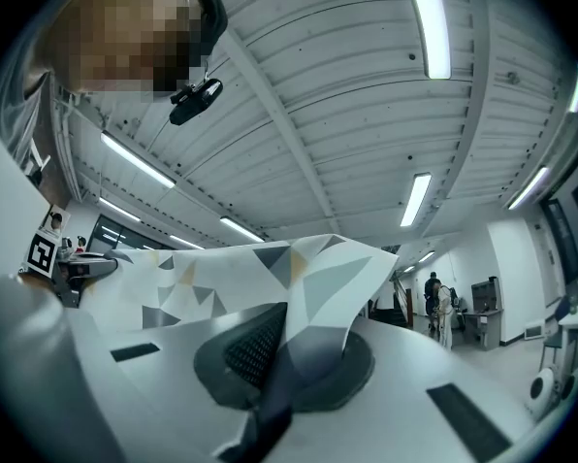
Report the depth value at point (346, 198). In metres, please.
2.49
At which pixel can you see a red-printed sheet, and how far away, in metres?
no red-printed sheet in view
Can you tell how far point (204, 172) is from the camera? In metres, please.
2.11
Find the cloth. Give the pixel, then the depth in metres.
(200, 274), 0.20 meters
